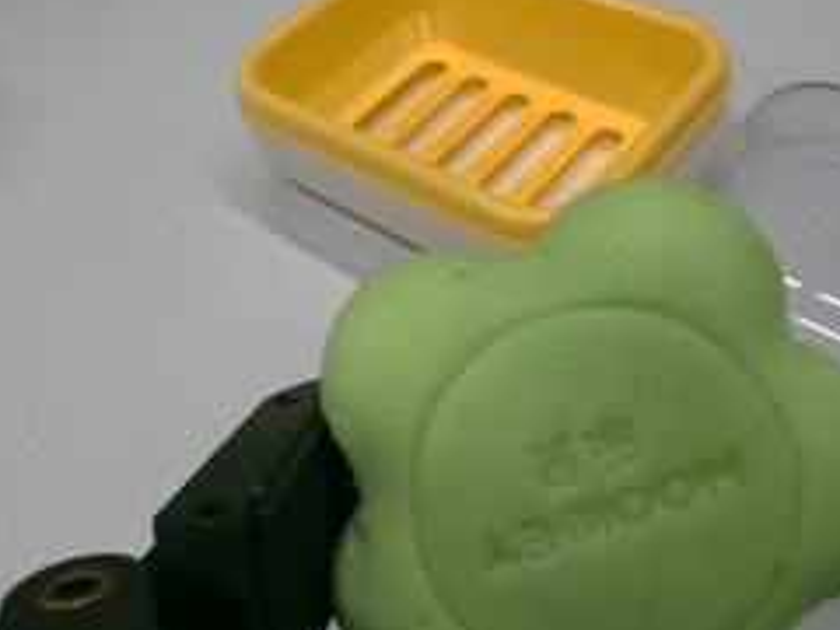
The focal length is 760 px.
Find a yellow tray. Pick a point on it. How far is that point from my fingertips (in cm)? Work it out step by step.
Where the fingertips would meet: at (594, 446), depth: about 11.2 cm
Yellow tray: at (477, 96), depth: about 25.0 cm
Ahead = object depth - fingertip depth = 25.0 - 11.2 = 13.8 cm
Right of the fingertips: about -2.7 cm
Down from the fingertips: about -10.7 cm
Straight-line distance = sqrt(ahead^2 + right^2 + down^2) = sqrt(13.8^2 + (-2.7)^2 + (-10.7)^2) = 17.7 cm
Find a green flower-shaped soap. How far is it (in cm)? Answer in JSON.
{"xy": [631, 463], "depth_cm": 7.1}
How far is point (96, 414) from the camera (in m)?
0.207
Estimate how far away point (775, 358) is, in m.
0.073
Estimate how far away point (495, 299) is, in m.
0.072
